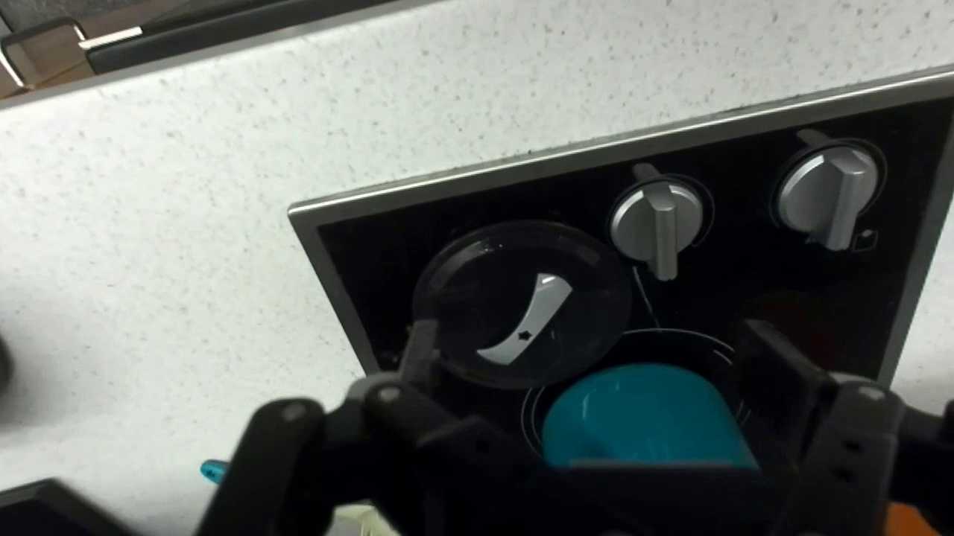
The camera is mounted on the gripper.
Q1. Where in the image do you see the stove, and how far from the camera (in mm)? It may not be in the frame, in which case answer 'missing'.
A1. [738, 276], 275 mm

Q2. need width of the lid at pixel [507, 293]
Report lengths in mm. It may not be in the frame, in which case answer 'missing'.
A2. 112 mm

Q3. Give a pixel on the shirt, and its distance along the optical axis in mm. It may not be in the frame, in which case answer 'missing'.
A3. missing

